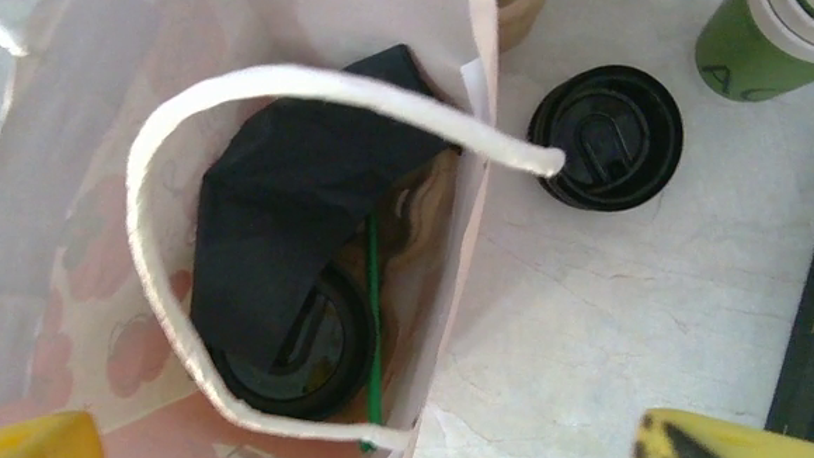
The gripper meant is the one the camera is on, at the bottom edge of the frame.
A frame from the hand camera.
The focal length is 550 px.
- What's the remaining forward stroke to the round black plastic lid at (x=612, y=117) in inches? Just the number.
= 11.3
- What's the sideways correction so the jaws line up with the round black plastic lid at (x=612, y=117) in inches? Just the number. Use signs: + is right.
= 6.4
